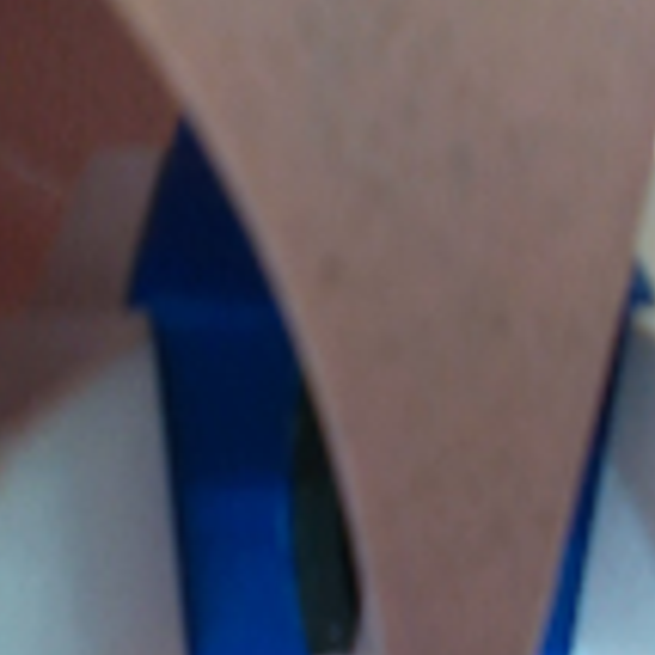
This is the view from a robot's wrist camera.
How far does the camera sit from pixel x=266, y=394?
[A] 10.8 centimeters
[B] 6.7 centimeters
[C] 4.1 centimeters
B
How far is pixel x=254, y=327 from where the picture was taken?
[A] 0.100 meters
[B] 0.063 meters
B
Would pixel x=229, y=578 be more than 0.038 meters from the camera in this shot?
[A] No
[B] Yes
B
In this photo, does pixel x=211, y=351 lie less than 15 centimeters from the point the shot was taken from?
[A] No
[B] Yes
B
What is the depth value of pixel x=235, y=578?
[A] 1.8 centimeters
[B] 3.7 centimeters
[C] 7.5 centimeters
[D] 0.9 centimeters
C
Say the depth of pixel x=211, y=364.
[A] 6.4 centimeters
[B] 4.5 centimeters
A
